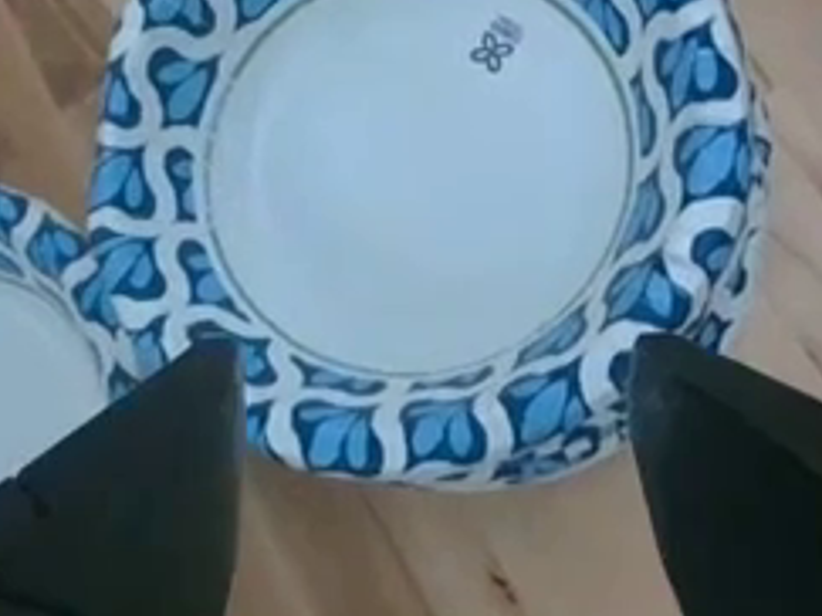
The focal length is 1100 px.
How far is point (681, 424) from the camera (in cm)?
9.1
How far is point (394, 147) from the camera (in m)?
0.343
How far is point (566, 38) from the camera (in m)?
0.325
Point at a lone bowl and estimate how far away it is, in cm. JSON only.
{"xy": [411, 150], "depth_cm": 34.2}
